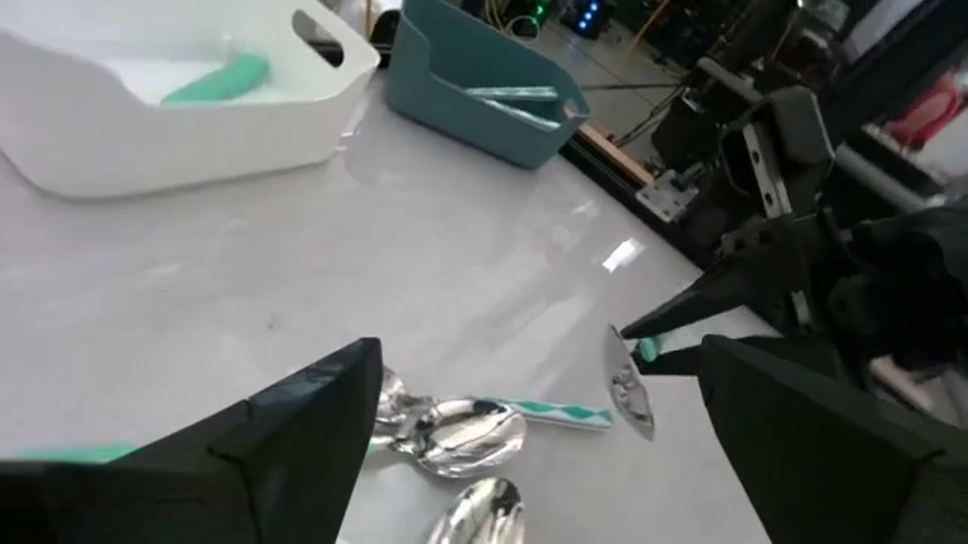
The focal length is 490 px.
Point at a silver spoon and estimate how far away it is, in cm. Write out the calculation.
Location: (481, 520)
Opposite edges: (445, 510), (522, 510)
Size in pixels = 522 - 445 = 77 px
True size ≈ 3.3 cm
Depth = focal length × true size / size in pixels = 490 × 3.3 / 77 = 21.0 cm
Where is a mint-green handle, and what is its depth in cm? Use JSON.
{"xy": [566, 414], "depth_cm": 28.1}
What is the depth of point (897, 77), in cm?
41.1
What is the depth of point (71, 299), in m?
0.205
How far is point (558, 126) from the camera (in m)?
0.478
